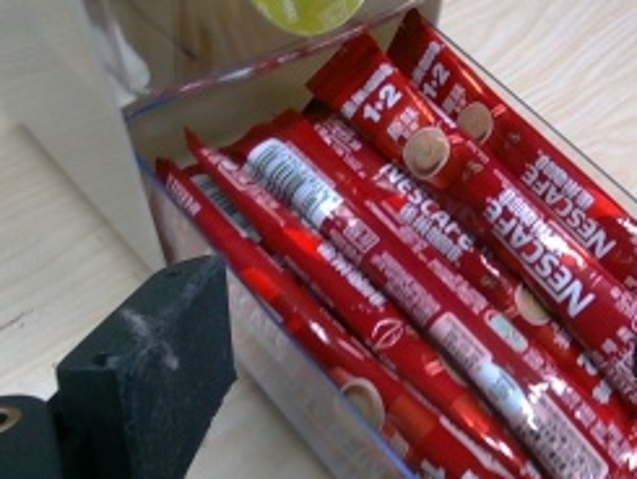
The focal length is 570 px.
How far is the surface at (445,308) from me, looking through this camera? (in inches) Somewhere near 5.7 in.
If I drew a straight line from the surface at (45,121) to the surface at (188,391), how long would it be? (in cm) approx 17.3 cm
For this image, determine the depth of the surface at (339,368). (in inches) Somewhere near 5.4 in.
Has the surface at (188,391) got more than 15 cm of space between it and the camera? no
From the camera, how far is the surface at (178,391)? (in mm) The surface at (178,391) sits about 77 mm away.
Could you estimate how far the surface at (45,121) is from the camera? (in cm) Around 22.0 cm.
